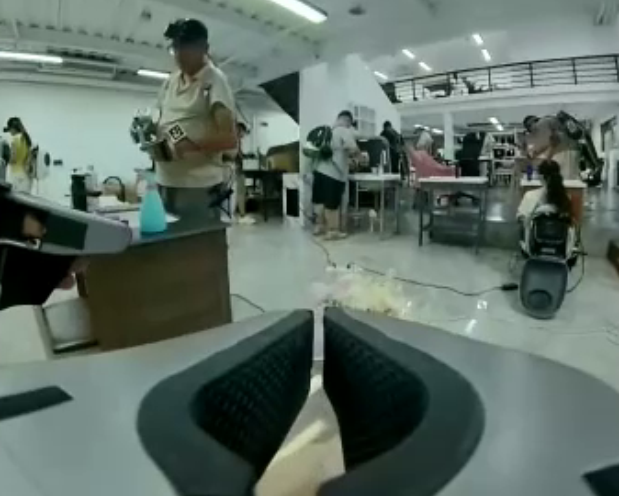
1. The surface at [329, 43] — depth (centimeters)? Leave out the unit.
330
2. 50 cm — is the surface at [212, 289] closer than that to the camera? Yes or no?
no
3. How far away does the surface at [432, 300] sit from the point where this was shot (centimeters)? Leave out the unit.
188
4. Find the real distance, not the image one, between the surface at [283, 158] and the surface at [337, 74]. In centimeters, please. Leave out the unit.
163
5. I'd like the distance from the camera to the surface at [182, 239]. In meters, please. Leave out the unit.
0.85
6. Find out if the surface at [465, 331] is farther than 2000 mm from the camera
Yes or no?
no
